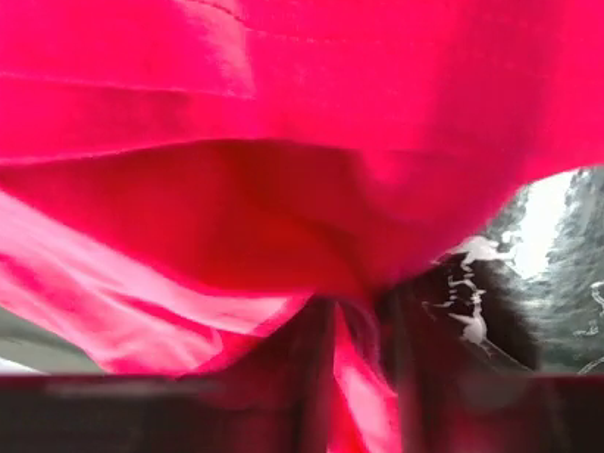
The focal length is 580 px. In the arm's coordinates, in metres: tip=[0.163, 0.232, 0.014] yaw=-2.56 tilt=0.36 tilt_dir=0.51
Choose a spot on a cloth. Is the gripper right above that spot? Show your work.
Cloth: at (213, 84)
Spot straight below the gripper: (367, 265)
Error right in the picture ≈ -0.025 m
Error up in the picture ≈ 0.060 m
Picture right, in the arm's axes = (cos(yaw), sin(yaw)) = (cos(-2.56), sin(-2.56)) = (-0.836, -0.549)
Picture up, in the arm's axes = (-sin(yaw), cos(yaw)) = (0.549, -0.836)
Move = error right × picture right + error up × picture up = -0.025 × (-0.836, -0.549) + 0.060 × (0.549, -0.836) = (0.054, -0.036) m
New position = tip + move = (0.163, 0.232) + (0.054, -0.036) = (0.217, 0.196) m
Length of the move = √(0.054² + (-0.036)²) = 0.065 m
Lined up (within 0.02 m)? 0.065 ≥ 0.02, so no
